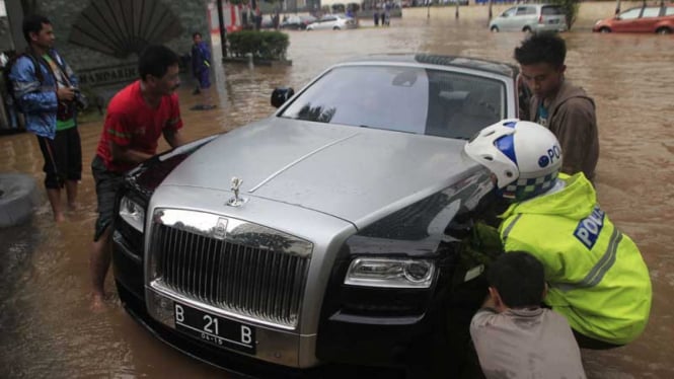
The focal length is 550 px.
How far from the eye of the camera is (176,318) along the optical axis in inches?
102

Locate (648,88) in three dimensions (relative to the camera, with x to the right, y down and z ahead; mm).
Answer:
(6931, -2246, 12141)

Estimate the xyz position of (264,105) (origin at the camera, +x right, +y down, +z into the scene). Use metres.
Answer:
(-1.51, -1.73, 11.28)

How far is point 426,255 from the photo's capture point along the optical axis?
226cm

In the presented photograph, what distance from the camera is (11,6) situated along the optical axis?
9156 millimetres

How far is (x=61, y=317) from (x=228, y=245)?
6.02ft

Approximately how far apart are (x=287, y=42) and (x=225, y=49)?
241 centimetres

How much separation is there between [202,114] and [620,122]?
297 inches

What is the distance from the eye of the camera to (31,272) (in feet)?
13.7

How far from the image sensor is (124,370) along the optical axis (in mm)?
3016

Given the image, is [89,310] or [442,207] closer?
[442,207]

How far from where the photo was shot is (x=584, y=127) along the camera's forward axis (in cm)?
322

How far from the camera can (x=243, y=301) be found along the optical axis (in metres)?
2.43

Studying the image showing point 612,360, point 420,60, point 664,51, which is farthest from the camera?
point 664,51

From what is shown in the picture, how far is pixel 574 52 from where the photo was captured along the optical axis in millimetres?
19812

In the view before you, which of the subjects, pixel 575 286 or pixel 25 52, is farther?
pixel 25 52

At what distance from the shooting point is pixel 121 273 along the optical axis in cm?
286

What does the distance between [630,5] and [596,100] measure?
100 feet

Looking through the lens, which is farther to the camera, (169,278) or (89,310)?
(89,310)

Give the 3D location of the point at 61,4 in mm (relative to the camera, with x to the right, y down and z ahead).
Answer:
(-5331, -3577, 10539)

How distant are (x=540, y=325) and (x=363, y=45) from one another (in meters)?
25.2

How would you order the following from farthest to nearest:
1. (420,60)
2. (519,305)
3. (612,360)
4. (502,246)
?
(420,60) → (612,360) → (502,246) → (519,305)

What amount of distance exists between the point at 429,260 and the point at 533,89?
1790 mm
